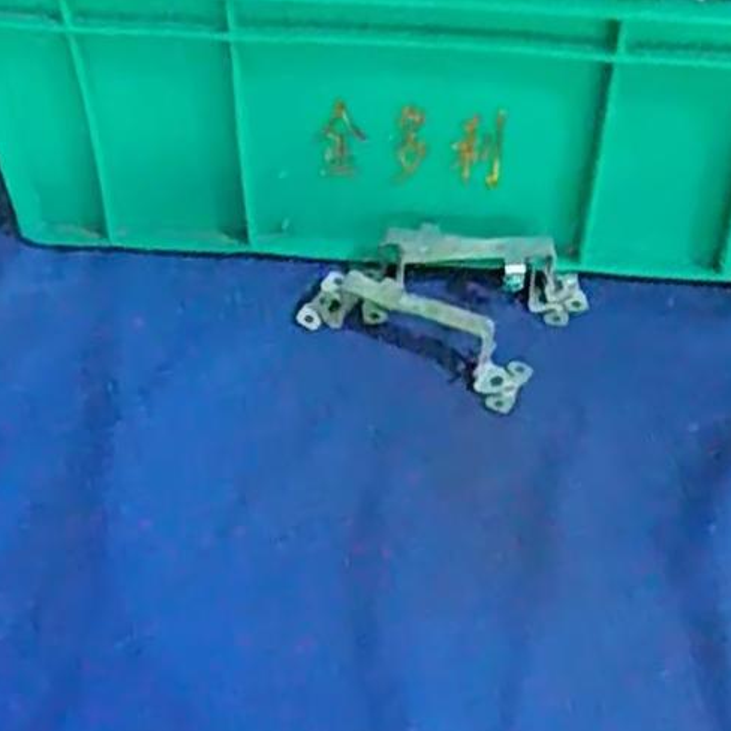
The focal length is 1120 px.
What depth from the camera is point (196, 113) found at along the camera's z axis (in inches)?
19.47

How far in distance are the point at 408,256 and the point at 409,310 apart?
2.8cm

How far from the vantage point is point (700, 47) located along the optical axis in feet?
1.460

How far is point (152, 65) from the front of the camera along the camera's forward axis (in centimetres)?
47.3

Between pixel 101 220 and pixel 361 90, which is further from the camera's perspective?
pixel 101 220

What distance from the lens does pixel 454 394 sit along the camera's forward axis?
0.480 meters

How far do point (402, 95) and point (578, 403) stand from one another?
0.507 ft

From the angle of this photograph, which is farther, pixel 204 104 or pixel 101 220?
pixel 101 220

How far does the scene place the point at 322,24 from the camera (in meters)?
0.446

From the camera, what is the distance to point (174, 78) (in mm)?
479

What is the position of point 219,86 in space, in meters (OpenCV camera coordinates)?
(-0.063, -0.120, 0.481)

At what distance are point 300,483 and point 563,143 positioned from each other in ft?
0.637

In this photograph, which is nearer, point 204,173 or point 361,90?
point 361,90

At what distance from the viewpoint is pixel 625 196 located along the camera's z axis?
50.8cm

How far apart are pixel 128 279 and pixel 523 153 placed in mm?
198

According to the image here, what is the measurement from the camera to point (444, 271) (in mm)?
512

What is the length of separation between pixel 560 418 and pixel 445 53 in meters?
0.162

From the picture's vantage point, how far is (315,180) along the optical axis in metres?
0.515

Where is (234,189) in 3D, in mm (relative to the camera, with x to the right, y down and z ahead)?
(-62, -83, 527)

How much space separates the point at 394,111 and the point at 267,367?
0.134 metres

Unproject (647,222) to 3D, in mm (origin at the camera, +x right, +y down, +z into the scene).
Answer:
(132, -67, 515)
